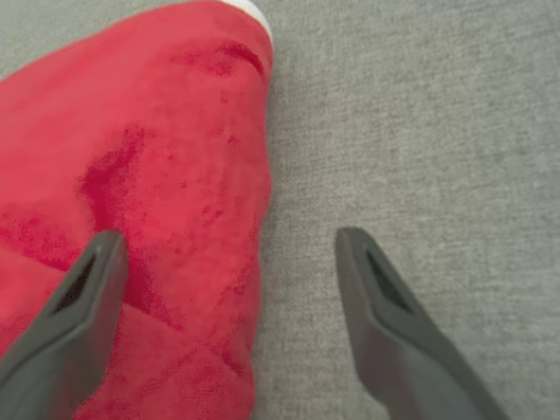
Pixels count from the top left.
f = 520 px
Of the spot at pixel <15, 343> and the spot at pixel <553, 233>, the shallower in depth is the spot at pixel <15, 343>.
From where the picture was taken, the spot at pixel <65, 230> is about 104 mm away.
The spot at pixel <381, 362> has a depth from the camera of 87 mm.
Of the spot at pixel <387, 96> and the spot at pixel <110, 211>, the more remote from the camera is the spot at pixel <387, 96>.
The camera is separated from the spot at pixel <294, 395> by 117 mm.
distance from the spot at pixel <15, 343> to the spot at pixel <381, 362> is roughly 57 mm
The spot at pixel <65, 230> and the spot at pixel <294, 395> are 61 mm apart.
